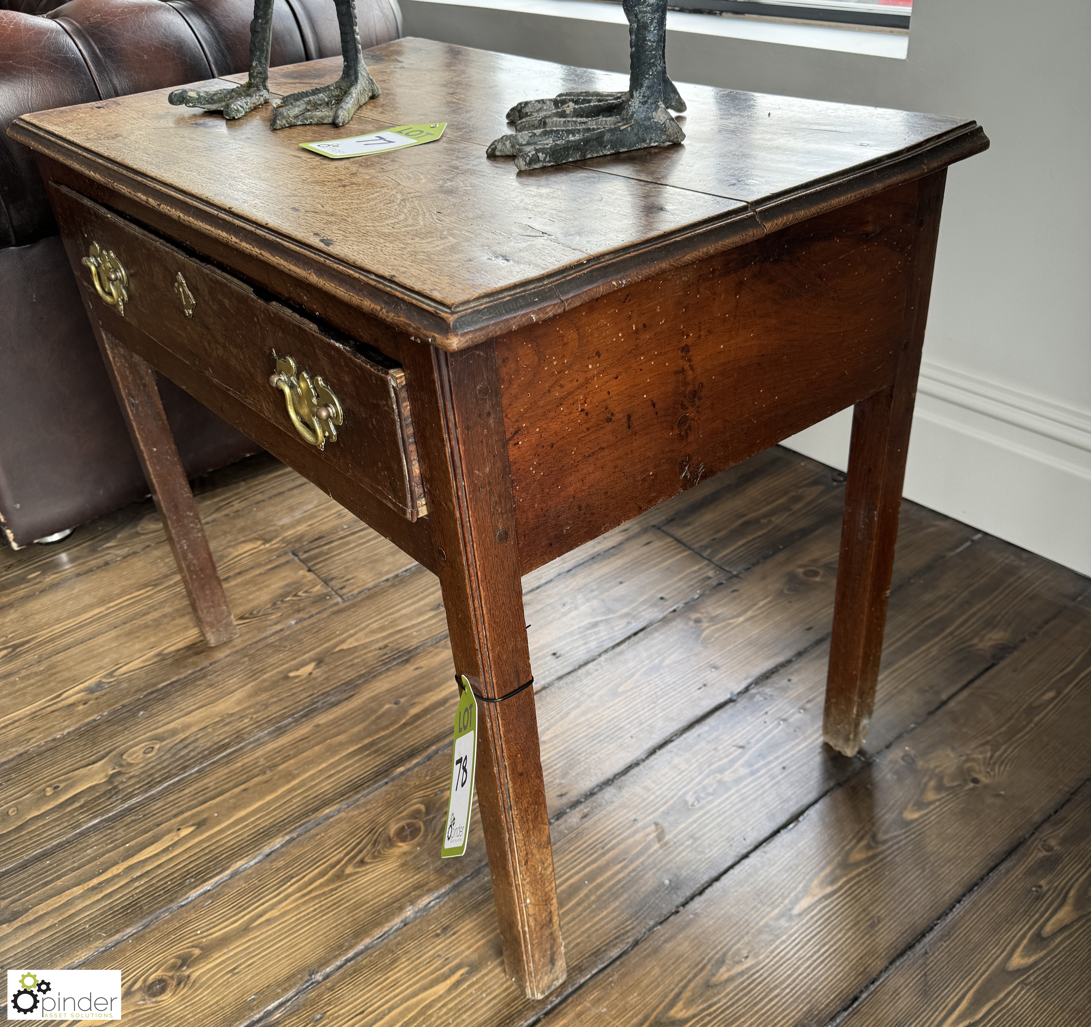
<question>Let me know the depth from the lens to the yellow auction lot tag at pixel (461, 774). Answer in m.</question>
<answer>Along the camera's viewing axis, the yellow auction lot tag at pixel (461, 774) is 1.483 m out.</answer>
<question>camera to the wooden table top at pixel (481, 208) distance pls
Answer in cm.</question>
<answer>Relative to the camera, the wooden table top at pixel (481, 208) sits at a depth of 139.9 cm.</answer>
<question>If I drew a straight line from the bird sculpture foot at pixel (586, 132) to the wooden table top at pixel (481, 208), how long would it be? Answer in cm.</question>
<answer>The wooden table top at pixel (481, 208) lies at a distance from the bird sculpture foot at pixel (586, 132) of about 18.6 cm.</answer>
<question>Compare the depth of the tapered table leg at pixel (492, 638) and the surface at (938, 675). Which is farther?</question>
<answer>Between the tapered table leg at pixel (492, 638) and the surface at (938, 675), the one lying at greater depth is the surface at (938, 675).</answer>
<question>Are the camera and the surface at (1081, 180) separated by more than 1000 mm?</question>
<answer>Yes</answer>
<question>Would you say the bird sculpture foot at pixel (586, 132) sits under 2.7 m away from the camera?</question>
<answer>Yes</answer>
